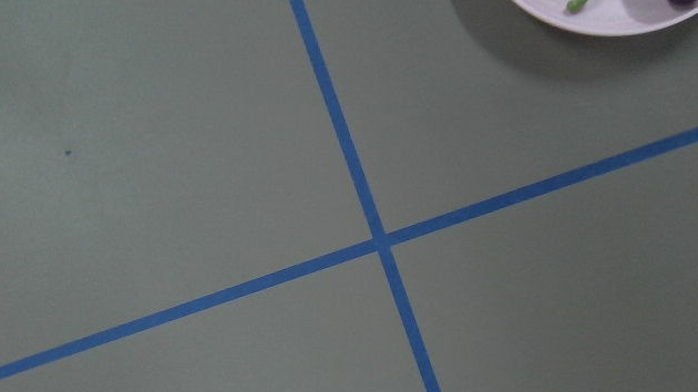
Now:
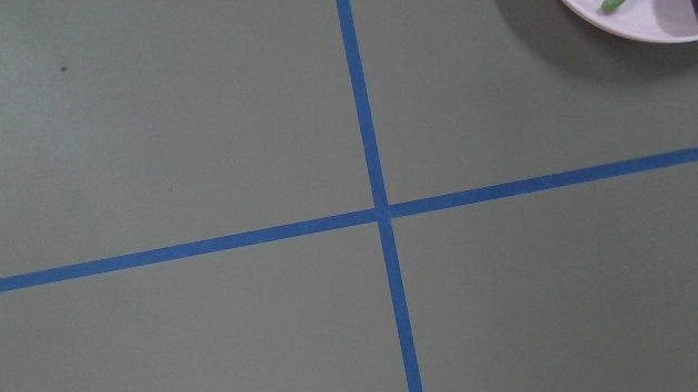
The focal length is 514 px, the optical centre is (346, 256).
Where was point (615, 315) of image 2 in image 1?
[628, 310]
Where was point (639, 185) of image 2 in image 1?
[634, 177]
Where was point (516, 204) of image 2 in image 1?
[512, 214]
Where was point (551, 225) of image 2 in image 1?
[549, 230]
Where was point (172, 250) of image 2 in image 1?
[189, 306]
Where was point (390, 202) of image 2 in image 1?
[387, 230]
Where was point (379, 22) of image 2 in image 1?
[351, 60]
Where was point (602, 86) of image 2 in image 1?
[580, 85]
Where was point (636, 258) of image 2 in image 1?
[642, 251]
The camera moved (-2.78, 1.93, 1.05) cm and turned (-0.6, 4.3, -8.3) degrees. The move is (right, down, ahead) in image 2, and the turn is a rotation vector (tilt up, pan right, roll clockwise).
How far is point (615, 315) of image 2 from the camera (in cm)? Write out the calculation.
Same point in image 1: (628, 310)
Lens distortion: small
With the camera's turn undone = (628, 310) rotated by (0.6, -4.3, 8.3) degrees = (570, 339)
Parallax in x = 570 - 615 = -45 px
Pixels from centre = 570 - 346 = 224 px
Depth = (focal length * move right - pixels from centre * move ahead) / parallax = (514 * (-2.78) - 224 * 1.05) / (-45) = (-1428.92 - 235.2) / (-45) = -1664.12 / (-45) = 37.0 cm
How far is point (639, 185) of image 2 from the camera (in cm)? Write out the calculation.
Same point in image 1: (634, 177)
Lens distortion: small
With the camera's turn undone = (634, 177) rotated by (0.6, -4.3, 8.3) degrees = (594, 213)
Parallax in x = 594 - 639 = -45 px
Pixels from centre = 594 - 346 = 248 px
Depth = (focal length * move right - pixels from centre * move ahead) / parallax = (514 * (-2.78) - 248 * 1.05) / (-45) = (-1428.92 - 260.4) / (-45) = -1689.32 / (-45) = 37.5 cm
